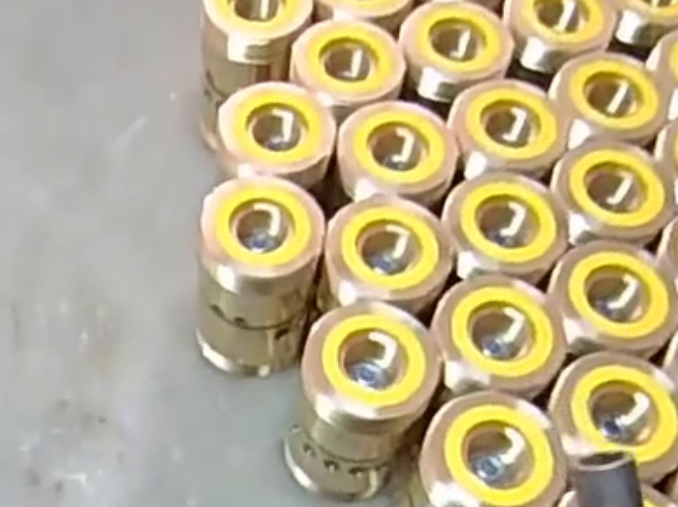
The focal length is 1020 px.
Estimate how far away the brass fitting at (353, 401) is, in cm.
33.8
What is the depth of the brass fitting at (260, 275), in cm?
35.9
